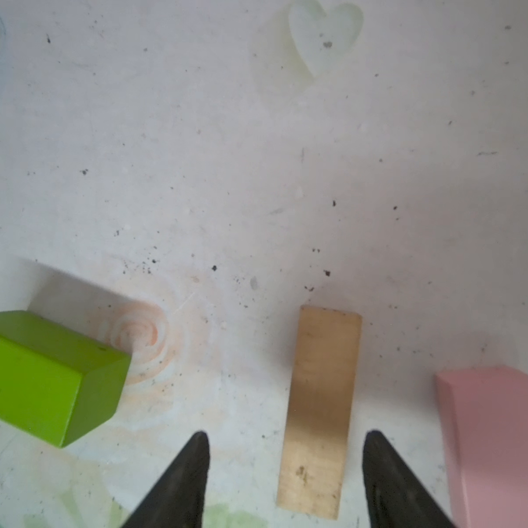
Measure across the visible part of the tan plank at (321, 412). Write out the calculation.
Actual size ≈ 2.4 cm
Edges: (288, 408), (349, 416)
Apparent size = sqrt((349 - 288)^2 + (416 - 408)^2) = 62 px
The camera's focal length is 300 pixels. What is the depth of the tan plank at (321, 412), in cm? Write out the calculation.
Distance from the camera = focal length * actual size / apparent size = 300 * 2.4 / 62 = 11.6 cm
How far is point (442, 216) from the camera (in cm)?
12.6
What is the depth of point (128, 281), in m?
0.141
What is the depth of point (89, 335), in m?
0.143
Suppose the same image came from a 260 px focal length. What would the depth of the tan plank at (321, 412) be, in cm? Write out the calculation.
Distance from the camera = focal length * actual size / apparent size = 260 * 2.4 / 62 = 10.1 cm
